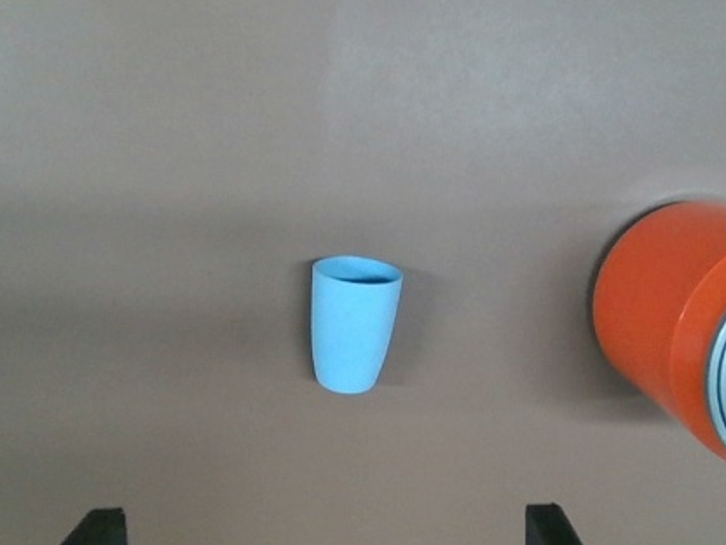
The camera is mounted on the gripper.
<question>closer to camera: the surface at (x=686, y=21) or the surface at (x=98, y=486)? Answer in a sentence.</question>
<answer>Of the surface at (x=686, y=21) and the surface at (x=98, y=486), the lower depth value goes to the surface at (x=686, y=21).</answer>
<question>How far into the scene is the surface at (x=341, y=271), counting from the camera? Answer in a sentence.</question>
<answer>The image puts the surface at (x=341, y=271) at a depth of 24.0 inches.</answer>
<question>Could you tell me how far apart the surface at (x=280, y=301) and the surface at (x=341, y=271) really are? Answer in a sentence.</question>
<answer>The distance from the surface at (x=280, y=301) to the surface at (x=341, y=271) is 2.6 inches.</answer>
<question>please estimate depth for the surface at (x=178, y=409)
Answer in a sentence.</question>
<answer>The depth of the surface at (x=178, y=409) is 25.5 inches.</answer>
<question>How far is the surface at (x=280, y=301) from me, looking through this camera? Answer in a sentence.</question>
<answer>The image puts the surface at (x=280, y=301) at a depth of 24.6 inches.</answer>
